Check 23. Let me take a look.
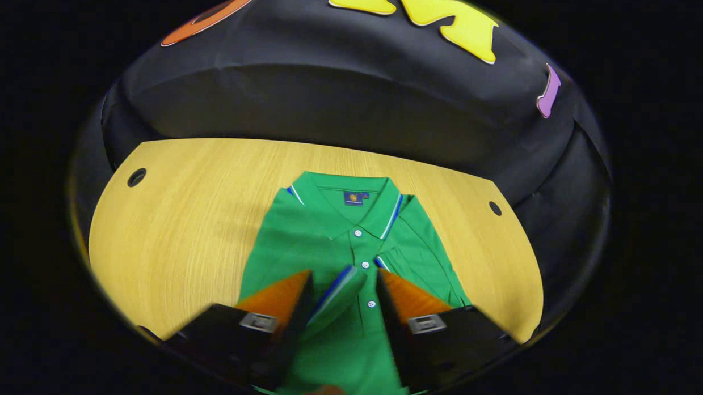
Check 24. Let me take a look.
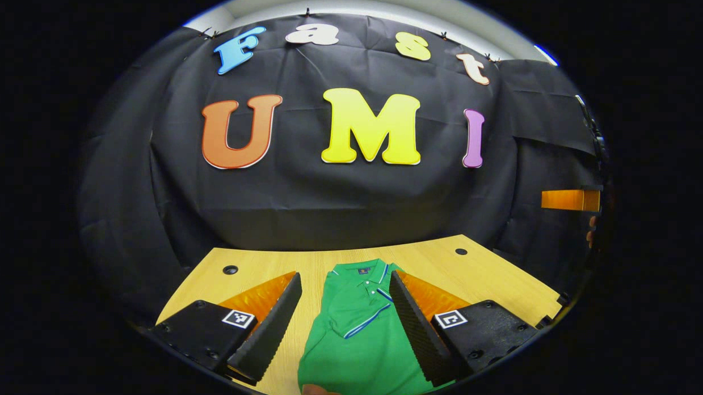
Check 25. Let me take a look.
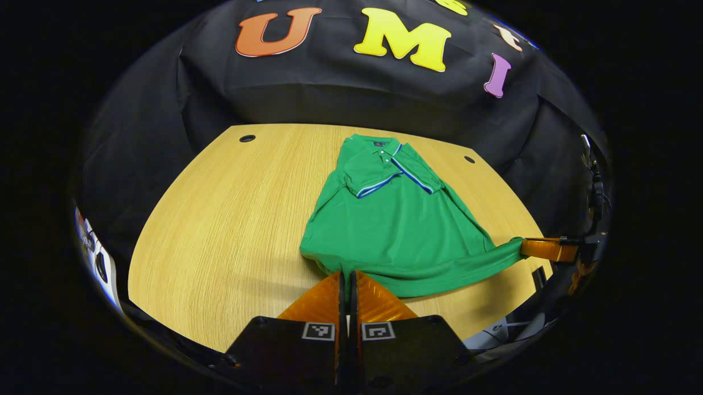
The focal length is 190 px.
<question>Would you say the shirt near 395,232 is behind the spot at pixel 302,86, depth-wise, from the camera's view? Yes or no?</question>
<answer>No.</answer>
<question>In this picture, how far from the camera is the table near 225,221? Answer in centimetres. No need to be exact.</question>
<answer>26</answer>
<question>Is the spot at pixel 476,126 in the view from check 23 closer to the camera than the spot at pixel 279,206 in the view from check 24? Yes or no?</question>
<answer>Yes.</answer>
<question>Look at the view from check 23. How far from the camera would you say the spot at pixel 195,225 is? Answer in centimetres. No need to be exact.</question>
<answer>16</answer>
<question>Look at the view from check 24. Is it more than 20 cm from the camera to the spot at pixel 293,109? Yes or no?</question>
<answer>Yes.</answer>
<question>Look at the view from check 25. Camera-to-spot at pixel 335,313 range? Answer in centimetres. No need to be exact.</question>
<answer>8</answer>
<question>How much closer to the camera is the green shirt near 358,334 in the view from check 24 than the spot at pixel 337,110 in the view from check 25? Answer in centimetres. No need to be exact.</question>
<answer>33</answer>
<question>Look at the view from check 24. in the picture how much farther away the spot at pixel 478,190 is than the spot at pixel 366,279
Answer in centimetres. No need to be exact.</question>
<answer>23</answer>
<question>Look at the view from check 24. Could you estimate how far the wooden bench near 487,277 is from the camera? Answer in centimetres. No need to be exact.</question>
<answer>38</answer>
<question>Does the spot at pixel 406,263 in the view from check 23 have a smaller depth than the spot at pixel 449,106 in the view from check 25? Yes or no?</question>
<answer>Yes.</answer>
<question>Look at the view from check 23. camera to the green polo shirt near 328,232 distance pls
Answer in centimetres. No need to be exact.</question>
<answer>19</answer>
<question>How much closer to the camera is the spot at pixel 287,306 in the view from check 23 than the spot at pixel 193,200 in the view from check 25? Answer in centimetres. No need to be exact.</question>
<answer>19</answer>
